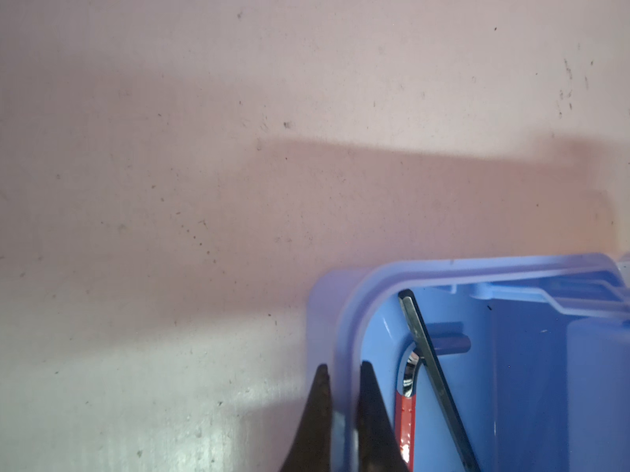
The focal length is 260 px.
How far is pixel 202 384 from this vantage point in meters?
0.133

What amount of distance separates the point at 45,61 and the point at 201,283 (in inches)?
4.18

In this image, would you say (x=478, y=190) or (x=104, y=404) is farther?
(x=478, y=190)

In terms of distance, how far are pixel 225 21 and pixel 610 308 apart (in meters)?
0.208

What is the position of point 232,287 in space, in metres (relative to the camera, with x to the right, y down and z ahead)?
(-0.040, 0.024, 0.137)

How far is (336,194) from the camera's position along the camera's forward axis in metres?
0.152

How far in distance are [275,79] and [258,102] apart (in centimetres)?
1.6

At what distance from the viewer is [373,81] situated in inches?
6.26

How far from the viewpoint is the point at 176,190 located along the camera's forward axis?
0.130 m

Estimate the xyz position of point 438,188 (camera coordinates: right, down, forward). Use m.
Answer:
(0.084, -0.030, 0.171)

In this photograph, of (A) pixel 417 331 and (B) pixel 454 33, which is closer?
(A) pixel 417 331

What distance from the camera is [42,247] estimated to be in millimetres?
118

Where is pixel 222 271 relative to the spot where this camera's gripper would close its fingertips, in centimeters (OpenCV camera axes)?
(-5.3, -3.3, 4.1)

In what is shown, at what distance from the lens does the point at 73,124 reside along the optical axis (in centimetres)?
12.1

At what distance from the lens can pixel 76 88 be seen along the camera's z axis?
0.397 ft

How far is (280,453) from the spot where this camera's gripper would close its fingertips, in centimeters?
7.9

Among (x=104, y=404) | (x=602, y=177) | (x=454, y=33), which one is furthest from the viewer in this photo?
(x=602, y=177)

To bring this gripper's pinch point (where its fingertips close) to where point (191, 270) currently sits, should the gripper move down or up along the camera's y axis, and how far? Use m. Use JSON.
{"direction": "up", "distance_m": 0.034}

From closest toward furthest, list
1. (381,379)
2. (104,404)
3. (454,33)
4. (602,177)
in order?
(104,404) < (381,379) < (454,33) < (602,177)

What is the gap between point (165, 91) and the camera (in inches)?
5.10

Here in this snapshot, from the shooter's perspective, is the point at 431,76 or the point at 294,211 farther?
the point at 431,76

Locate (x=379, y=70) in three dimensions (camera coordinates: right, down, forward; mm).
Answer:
(41, -96, 160)

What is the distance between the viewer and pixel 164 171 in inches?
5.09

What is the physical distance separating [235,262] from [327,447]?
9.1cm

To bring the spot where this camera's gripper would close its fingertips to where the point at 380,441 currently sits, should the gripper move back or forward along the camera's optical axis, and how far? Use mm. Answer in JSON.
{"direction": "back", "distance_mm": 33}

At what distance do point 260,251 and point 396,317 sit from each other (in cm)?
8.7

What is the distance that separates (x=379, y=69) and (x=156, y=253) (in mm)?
158
